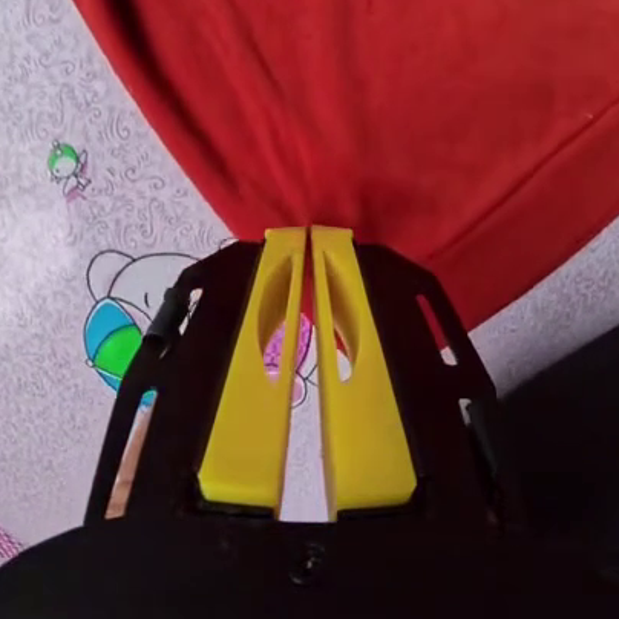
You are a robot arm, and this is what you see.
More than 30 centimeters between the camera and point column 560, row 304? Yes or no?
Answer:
No
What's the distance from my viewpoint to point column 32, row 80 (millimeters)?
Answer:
About 130 millimeters.
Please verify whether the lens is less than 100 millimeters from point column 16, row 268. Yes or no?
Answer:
No
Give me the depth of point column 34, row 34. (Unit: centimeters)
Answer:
12 centimeters.
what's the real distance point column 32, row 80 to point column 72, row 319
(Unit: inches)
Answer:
Around 4 inches.
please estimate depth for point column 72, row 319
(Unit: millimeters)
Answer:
About 185 millimeters from the camera.
